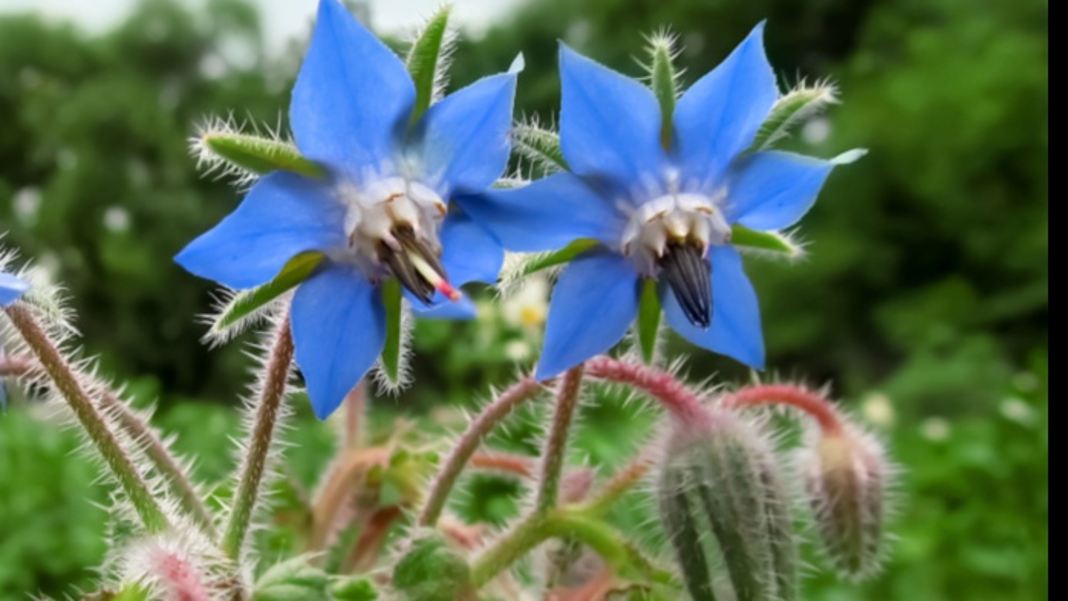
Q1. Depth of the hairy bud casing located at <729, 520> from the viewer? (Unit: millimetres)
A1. 120 mm.

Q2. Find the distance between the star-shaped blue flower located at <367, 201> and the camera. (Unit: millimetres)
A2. 108 mm.

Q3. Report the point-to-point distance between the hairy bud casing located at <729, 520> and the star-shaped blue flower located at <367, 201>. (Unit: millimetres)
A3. 32 mm.

